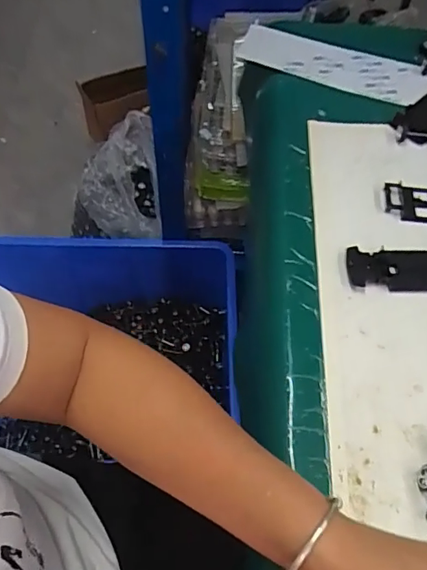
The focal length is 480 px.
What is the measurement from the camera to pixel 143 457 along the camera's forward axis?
0.964 ft

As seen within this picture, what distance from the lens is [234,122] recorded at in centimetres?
86.4

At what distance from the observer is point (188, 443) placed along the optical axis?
282 mm

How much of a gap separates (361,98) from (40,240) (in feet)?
2.332

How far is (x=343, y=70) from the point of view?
631 mm

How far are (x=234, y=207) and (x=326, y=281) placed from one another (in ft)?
1.806

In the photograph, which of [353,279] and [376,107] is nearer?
[353,279]

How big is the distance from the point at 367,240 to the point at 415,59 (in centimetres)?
31.5

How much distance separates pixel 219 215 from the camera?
1008 mm

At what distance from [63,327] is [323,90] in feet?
1.487

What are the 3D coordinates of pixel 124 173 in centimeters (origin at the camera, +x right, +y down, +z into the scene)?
(-22.3, -27.3, 127.6)

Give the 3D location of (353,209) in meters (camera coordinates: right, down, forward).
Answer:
(0.140, -0.073, 0.494)

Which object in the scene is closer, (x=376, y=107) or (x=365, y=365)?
(x=365, y=365)

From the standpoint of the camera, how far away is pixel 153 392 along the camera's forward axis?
30.5cm

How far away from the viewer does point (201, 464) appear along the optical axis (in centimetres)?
27.2

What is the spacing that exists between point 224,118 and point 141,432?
0.723 m

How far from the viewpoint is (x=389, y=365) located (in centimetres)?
40.9

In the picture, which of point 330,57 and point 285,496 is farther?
point 330,57

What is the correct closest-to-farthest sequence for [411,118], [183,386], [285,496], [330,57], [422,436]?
[285,496], [183,386], [422,436], [411,118], [330,57]

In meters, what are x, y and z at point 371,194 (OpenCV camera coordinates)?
(0.161, -0.089, 0.506)

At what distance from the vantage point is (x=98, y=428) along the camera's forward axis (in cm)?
30.9

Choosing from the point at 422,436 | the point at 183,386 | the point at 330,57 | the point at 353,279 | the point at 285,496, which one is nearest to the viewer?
the point at 285,496

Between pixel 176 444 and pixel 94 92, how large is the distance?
1431 millimetres
